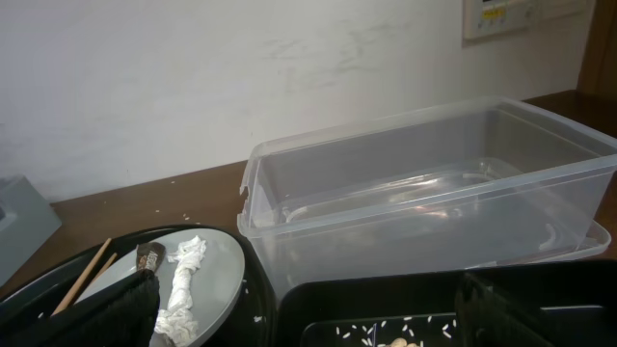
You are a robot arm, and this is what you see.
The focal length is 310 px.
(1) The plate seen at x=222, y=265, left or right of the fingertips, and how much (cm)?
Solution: Left: 10.0 cm
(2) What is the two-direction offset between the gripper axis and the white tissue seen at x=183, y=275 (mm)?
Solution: Left: 139 mm, down: 180 mm
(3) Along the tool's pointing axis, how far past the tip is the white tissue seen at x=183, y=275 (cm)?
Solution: About 19.9 cm
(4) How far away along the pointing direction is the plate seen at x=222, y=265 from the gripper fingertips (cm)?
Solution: About 21.7 cm
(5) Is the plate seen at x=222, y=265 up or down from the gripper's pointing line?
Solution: Down
